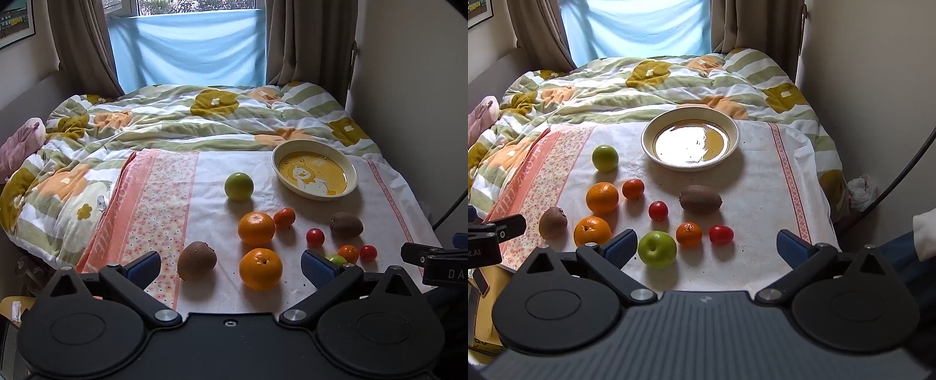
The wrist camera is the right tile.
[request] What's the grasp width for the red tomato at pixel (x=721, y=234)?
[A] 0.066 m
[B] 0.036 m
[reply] [B] 0.036 m
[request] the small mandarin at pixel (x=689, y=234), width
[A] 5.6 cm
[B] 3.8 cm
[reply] [B] 3.8 cm
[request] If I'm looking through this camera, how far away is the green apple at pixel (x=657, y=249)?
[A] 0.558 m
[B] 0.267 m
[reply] [B] 0.267 m
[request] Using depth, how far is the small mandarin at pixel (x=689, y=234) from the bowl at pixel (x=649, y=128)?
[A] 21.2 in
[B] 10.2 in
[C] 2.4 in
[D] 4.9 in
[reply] [B] 10.2 in
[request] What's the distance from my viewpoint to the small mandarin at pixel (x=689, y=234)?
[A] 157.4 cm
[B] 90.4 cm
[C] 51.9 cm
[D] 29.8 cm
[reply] [D] 29.8 cm
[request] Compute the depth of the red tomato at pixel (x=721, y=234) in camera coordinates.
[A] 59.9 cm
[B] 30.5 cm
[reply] [B] 30.5 cm
